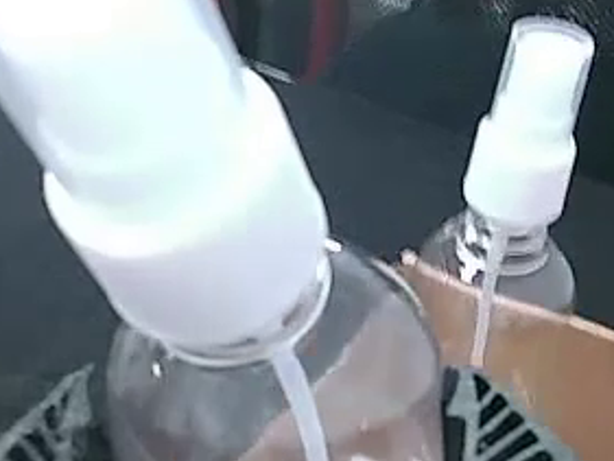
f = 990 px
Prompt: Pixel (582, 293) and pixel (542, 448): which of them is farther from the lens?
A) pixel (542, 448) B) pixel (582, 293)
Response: B)

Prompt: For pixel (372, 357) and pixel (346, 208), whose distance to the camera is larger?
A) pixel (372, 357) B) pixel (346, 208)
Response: B)

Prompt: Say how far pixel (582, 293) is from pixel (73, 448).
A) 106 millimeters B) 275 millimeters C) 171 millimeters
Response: B)

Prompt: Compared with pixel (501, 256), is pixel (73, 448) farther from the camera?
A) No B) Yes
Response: A)

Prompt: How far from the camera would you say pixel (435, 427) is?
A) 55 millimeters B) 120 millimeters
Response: B)

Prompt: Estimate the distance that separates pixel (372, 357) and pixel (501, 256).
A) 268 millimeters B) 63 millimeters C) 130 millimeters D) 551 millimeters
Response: C)

